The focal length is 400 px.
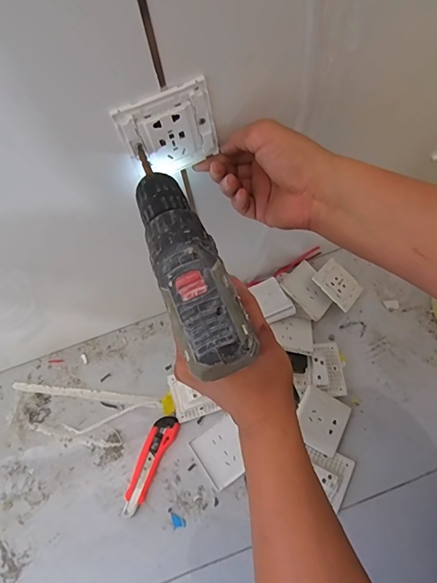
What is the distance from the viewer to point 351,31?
33.0 cm

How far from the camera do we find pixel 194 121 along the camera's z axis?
13.94 inches

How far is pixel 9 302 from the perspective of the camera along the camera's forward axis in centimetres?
51.9

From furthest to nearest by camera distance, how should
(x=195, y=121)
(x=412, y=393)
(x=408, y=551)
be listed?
1. (x=412, y=393)
2. (x=408, y=551)
3. (x=195, y=121)

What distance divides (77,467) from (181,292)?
20.39 inches

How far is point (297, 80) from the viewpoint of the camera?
0.359 metres

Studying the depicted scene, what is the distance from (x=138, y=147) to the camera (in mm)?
356

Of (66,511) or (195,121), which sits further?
(66,511)

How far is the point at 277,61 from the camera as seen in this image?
1.154 ft

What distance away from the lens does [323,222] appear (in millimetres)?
330

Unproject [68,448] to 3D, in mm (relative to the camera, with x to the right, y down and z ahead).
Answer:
(-247, 259, 661)

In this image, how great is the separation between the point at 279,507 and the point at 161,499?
40.6 cm

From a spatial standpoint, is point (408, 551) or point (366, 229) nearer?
point (366, 229)

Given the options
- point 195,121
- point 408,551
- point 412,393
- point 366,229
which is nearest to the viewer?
point 366,229

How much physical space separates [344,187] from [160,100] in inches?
6.44

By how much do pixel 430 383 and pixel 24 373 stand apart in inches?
27.32

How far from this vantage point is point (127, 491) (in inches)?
24.69

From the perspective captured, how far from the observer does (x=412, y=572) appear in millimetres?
564

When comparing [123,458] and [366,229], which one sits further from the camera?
[123,458]

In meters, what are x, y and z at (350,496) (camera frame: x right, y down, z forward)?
(0.201, 0.312, 0.609)

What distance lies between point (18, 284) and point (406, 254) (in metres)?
0.433

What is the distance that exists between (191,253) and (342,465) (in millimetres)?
497

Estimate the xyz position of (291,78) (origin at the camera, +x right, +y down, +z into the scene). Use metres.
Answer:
(0.066, -0.190, 0.358)
